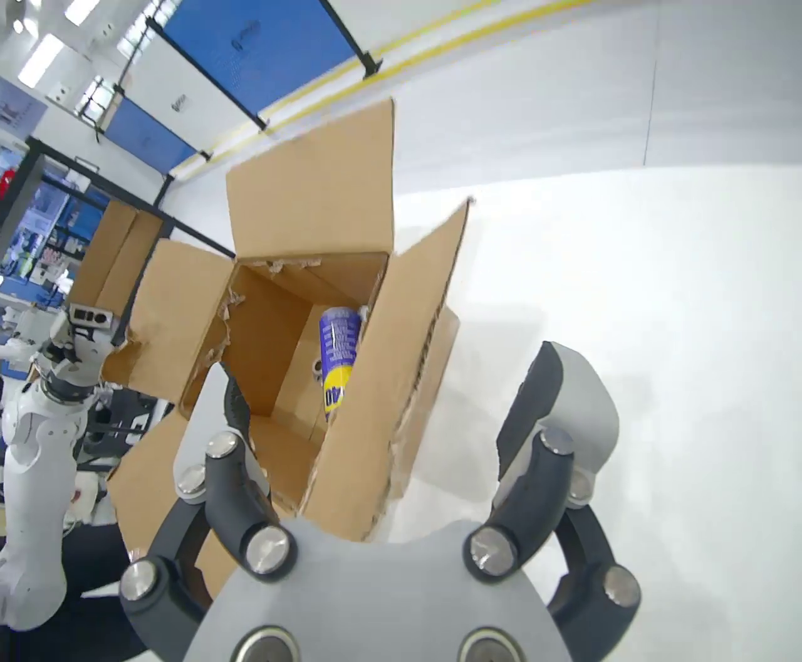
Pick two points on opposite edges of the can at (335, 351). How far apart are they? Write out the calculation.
True span ≈ 14.7 cm
Endpoints: (325, 413), (343, 306)
Apparent span = √((343 − 325)² + (413 − 306)²) = 109 px
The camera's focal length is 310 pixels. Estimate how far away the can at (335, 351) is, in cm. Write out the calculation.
Distance from the camera = focal length × true span / apparent span = 310 × 14.7 / 109 = 41.8 cm
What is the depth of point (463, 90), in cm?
151.5
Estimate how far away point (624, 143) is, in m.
0.97
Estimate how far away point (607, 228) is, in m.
0.33
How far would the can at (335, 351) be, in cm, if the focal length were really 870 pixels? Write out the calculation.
Distance from the camera = focal length × true span / apparent span = 870 × 14.7 / 109 = 117.3 cm
